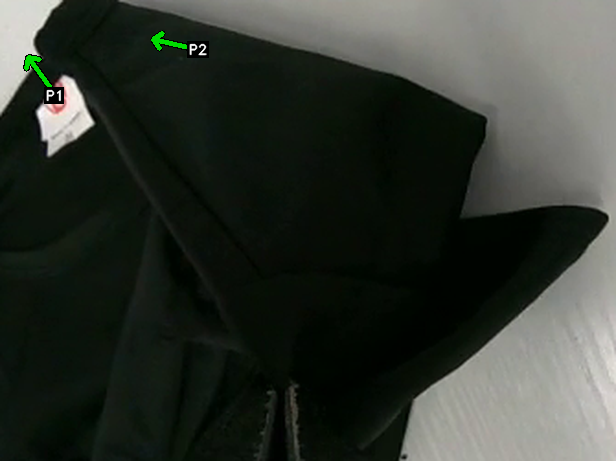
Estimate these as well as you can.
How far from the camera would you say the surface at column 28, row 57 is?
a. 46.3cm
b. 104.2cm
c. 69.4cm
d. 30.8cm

d

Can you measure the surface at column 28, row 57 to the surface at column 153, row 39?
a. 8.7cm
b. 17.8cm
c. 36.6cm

a

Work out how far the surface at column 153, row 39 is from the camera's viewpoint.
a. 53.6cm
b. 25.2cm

b

